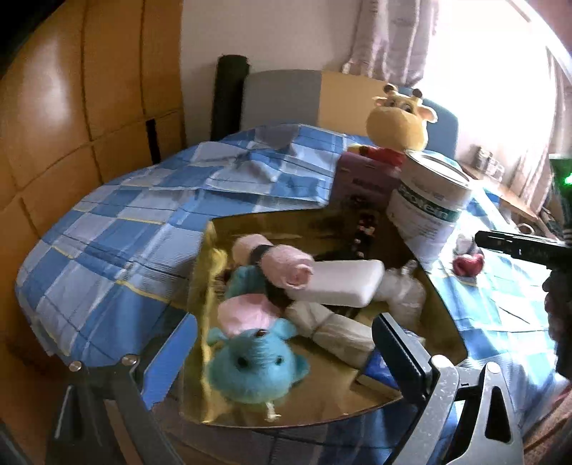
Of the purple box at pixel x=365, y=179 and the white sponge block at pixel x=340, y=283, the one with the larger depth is the purple box.
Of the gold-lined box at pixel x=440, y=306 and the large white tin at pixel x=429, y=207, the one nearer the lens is the gold-lined box.
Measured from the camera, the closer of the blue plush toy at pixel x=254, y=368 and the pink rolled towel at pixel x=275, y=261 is the blue plush toy.
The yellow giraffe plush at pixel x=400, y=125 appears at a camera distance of 26.5 centimetres.
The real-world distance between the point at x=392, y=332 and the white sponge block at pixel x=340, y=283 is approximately 12.3 centimetres.
